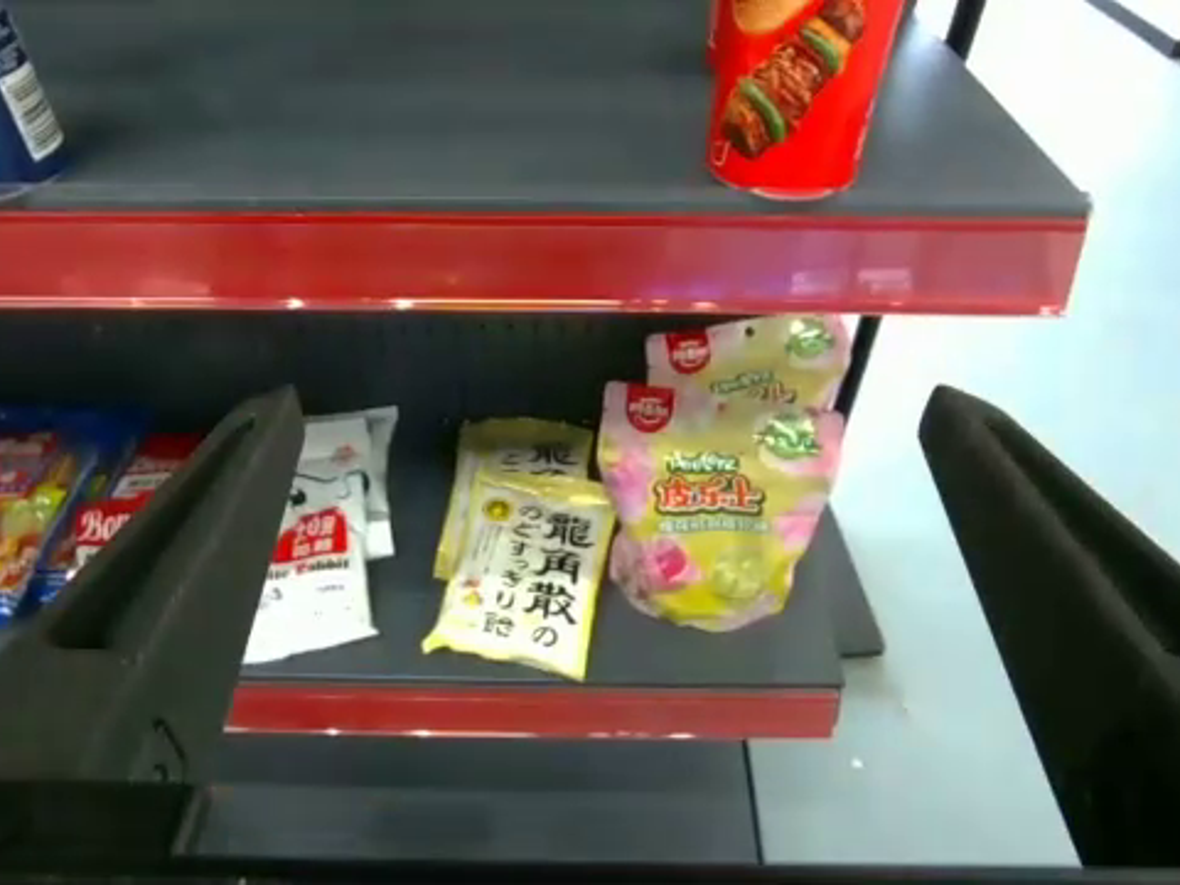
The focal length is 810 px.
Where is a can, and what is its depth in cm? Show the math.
Position in the image: (802, 52)
Edges: (714, 91), (873, 101)
Apparent size = √((873 − 714)² + (101 − 91)²) = 159 px
True size ≈ 6.0 cm
Depth = focal length × true size / apparent size = 810 × 6.0 / 159 = 30.6 cm
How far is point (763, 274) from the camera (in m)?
0.339
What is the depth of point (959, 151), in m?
0.367
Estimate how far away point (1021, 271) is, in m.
0.343
